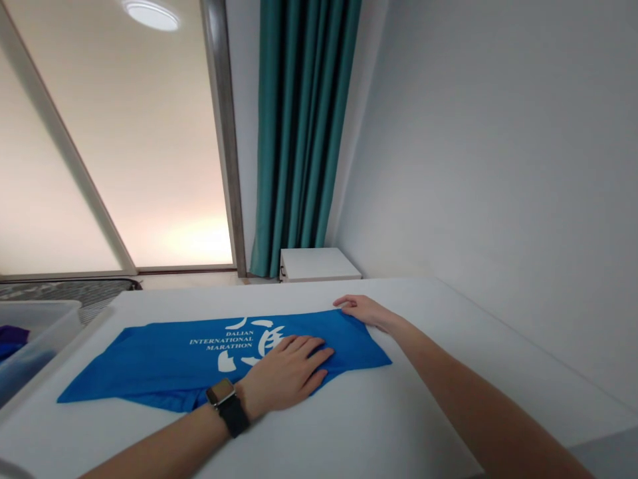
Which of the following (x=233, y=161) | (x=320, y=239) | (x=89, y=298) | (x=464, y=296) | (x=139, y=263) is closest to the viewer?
(x=464, y=296)

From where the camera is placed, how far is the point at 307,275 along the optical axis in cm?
122.0

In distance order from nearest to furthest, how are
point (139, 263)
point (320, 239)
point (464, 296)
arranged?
1. point (464, 296)
2. point (320, 239)
3. point (139, 263)

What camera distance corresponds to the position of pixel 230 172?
3.873ft

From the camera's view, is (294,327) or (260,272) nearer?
(294,327)

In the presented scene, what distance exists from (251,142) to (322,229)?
76.8 cm

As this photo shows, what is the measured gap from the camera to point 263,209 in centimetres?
126.0

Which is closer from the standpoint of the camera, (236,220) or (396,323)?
(396,323)

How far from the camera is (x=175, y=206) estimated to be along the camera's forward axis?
139.2cm

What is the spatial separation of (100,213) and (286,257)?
1312 millimetres

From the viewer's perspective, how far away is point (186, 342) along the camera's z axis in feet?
1.220

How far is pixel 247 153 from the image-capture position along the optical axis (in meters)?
1.116

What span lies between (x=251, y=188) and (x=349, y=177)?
2.043 feet

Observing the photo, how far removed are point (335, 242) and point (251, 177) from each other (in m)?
0.841

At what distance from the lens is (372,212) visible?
3.553 feet

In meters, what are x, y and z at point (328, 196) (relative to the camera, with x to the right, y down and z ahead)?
(0.053, -0.352, 1.284)

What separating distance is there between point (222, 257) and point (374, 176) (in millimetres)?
1450

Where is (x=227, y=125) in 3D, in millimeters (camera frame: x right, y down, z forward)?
(-473, -778, 1058)

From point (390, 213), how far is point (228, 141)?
97.6 centimetres

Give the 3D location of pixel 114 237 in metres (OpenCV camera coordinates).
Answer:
(-1.507, -0.021, 1.443)

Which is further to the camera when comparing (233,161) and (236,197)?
(236,197)

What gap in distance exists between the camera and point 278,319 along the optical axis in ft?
1.468

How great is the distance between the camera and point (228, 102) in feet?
3.272
